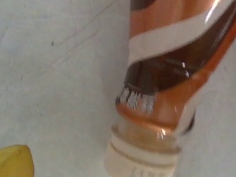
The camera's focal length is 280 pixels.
The sideways and vertical offset from the gripper's axis to the brown-and-orange plastic coffee bottle at [193, 12] is 0.018 m right and 0.042 m up.
Measured from the camera, the brown-and-orange plastic coffee bottle at [193, 12] is 0.101 m away.
